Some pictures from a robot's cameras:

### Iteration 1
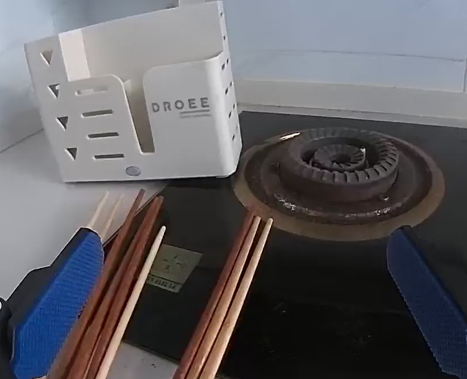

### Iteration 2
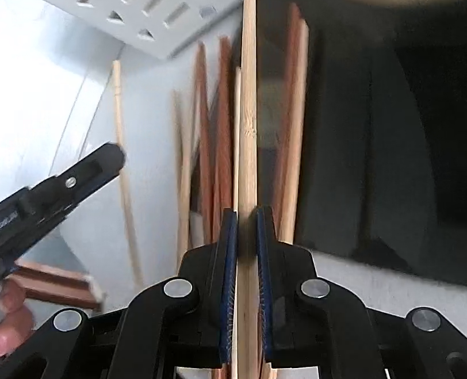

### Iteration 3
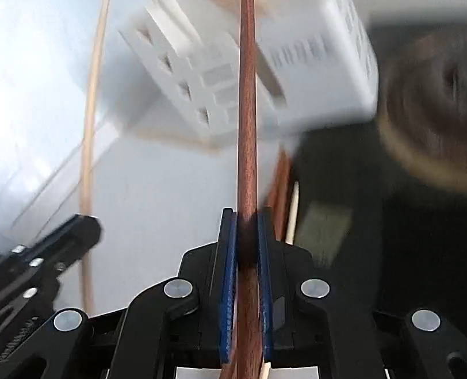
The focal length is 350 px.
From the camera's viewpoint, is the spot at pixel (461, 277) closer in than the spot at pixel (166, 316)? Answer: No
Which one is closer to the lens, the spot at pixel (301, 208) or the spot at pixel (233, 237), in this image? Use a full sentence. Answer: Measured from the camera, the closer of the spot at pixel (301, 208) and the spot at pixel (233, 237) is the spot at pixel (233, 237).
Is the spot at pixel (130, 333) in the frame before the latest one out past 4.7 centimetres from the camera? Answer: Yes
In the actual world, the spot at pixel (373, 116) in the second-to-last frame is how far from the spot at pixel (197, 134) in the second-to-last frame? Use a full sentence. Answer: The segment joining the spot at pixel (373, 116) in the second-to-last frame and the spot at pixel (197, 134) in the second-to-last frame has a length of 14.9 centimetres.
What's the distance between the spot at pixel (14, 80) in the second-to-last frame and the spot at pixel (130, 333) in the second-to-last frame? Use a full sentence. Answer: The spot at pixel (14, 80) in the second-to-last frame and the spot at pixel (130, 333) in the second-to-last frame are 51.5 centimetres apart.
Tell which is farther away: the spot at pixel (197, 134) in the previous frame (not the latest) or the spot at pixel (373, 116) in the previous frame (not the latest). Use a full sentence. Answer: Seen from the camera, of the spot at pixel (197, 134) in the previous frame (not the latest) and the spot at pixel (373, 116) in the previous frame (not the latest) the further one is the spot at pixel (197, 134) in the previous frame (not the latest).
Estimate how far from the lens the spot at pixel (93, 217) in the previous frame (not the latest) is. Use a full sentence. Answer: The spot at pixel (93, 217) in the previous frame (not the latest) has a depth from the camera of 39.6 centimetres.
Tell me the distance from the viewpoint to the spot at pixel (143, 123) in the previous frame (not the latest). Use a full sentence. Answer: The range from the camera to the spot at pixel (143, 123) in the previous frame (not the latest) is 35.5 centimetres.
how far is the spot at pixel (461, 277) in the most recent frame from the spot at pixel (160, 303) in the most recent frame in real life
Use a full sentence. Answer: The distance of the spot at pixel (160, 303) in the most recent frame from the spot at pixel (461, 277) in the most recent frame is about 18.5 centimetres.
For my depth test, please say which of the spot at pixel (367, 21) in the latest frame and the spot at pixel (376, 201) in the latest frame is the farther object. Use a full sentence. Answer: Measured from the camera, the farther of the spot at pixel (367, 21) in the latest frame and the spot at pixel (376, 201) in the latest frame is the spot at pixel (367, 21) in the latest frame.
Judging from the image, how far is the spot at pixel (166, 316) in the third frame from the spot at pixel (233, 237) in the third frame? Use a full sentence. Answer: In the real scene, the spot at pixel (166, 316) in the third frame and the spot at pixel (233, 237) in the third frame are separated by 4.0 centimetres, point to point.
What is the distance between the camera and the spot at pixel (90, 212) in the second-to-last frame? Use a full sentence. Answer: The depth of the spot at pixel (90, 212) in the second-to-last frame is 40.7 centimetres.
